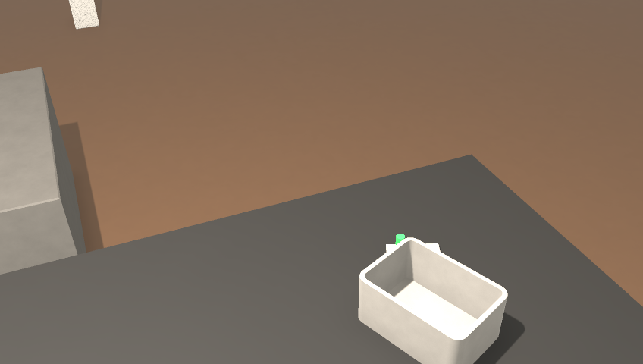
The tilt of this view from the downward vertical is 55 deg.
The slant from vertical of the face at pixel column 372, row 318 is 0 deg.
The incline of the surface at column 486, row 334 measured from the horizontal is 90 deg.
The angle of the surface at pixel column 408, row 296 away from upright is 90 deg.
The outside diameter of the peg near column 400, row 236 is 1.3 centimeters.
